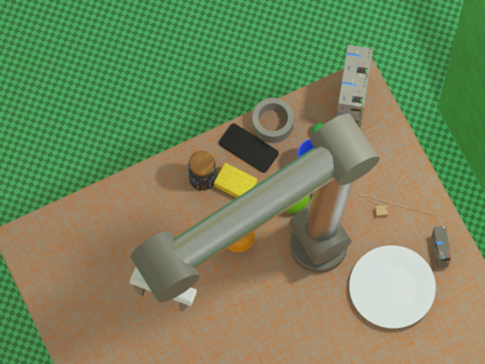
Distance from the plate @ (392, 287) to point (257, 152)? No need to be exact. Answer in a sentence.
The actual distance between point (257, 152) and the plate @ (392, 287) is close to 0.5 metres.

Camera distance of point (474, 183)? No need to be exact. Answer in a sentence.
Point (474, 183) appears at a camera distance of 6.2 metres.

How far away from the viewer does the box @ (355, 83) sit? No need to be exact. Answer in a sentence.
The depth of the box @ (355, 83) is 5.4 metres.

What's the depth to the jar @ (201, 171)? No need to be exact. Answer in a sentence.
In this image, the depth of the jar @ (201, 171) is roughly 5.4 metres.

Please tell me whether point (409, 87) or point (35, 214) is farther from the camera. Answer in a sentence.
Of the two, point (409, 87) and point (35, 214), the farther is point (409, 87).

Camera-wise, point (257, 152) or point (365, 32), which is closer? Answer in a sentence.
In the depth comparison of point (257, 152) and point (365, 32), the closer one is point (257, 152).

